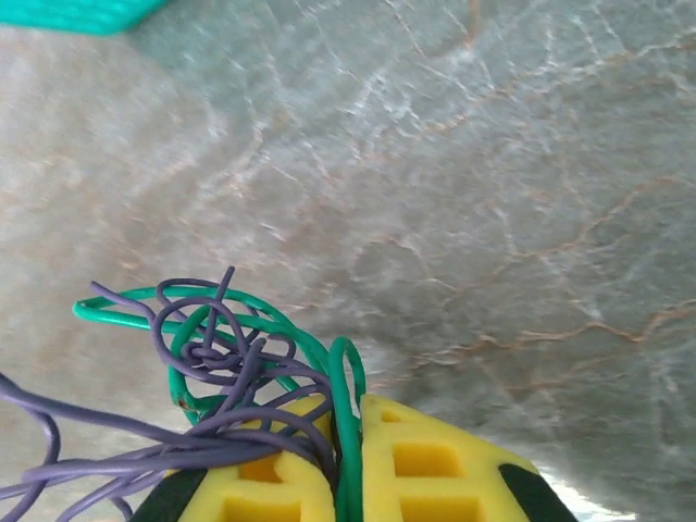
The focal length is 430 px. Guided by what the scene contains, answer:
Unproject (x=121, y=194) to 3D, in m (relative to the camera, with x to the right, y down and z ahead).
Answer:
(-0.111, -0.030, 0.202)

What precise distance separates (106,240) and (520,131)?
0.198 metres

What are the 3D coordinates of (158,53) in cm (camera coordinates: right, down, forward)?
(-8.4, -8.8, 18.3)

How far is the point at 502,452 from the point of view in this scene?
0.067 m

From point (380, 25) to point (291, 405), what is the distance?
0.106 m

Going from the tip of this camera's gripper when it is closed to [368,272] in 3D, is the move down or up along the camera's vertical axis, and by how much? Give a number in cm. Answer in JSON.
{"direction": "up", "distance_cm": 3.1}

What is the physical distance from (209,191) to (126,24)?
0.089 m

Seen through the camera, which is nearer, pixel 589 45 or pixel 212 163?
pixel 589 45

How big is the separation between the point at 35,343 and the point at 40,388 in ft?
0.093

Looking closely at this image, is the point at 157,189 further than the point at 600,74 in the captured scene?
Yes

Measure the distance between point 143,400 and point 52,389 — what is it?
98 mm

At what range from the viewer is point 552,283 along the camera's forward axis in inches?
3.89

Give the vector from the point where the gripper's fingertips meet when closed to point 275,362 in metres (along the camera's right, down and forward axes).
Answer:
(-0.018, -0.010, 0.007)

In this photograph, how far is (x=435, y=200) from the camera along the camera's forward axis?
0.114 m

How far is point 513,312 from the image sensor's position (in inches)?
4.09

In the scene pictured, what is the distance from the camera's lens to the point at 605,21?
9.2 centimetres

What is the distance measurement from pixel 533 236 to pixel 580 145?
2.3cm

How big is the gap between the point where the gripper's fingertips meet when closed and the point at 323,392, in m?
0.009

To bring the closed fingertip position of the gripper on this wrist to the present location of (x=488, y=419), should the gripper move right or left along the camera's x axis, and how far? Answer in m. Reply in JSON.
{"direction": "right", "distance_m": 0.034}

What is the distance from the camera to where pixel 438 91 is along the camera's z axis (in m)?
0.113

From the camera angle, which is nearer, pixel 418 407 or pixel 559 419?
pixel 559 419

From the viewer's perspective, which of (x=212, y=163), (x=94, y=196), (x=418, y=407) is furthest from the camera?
(x=94, y=196)

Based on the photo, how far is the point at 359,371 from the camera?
0.373 feet

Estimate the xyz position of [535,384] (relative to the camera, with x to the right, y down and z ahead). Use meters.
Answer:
(0.044, 0.030, 0.101)

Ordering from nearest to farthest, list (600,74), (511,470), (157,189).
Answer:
(511,470), (600,74), (157,189)

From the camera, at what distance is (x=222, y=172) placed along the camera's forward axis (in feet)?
0.530

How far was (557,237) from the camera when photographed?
0.098 metres
